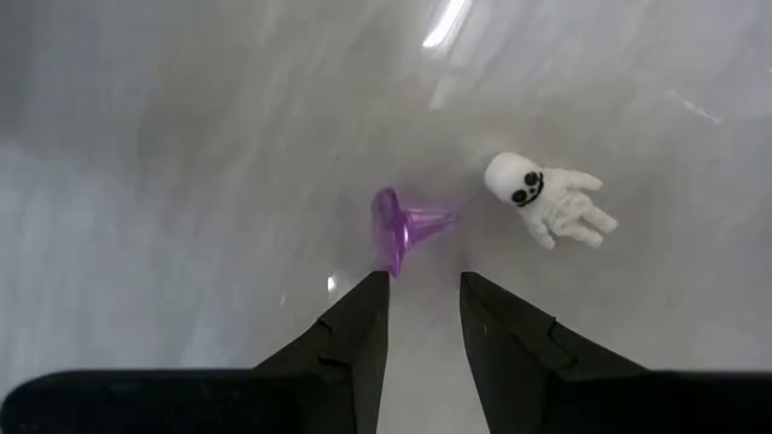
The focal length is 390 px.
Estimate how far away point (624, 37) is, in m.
0.087
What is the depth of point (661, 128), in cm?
9.7
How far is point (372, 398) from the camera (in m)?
0.076
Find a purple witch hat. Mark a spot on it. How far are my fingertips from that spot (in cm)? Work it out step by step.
Where the fingertips would meet: at (425, 289), depth ≈ 11.0 cm
Purple witch hat: at (403, 224), depth ≈ 10.0 cm
Forward = object depth − fingertip depth = 10.0 − 11.0 = -1.0 cm
Right of the fingertips ≈ -0.6 cm
Down from the fingertips ≈ -1.8 cm
Straight-line distance = √(forward² + right² + down²) = √((-1.0)² + (-0.6)² + (-1.8)²) = 2.1 cm
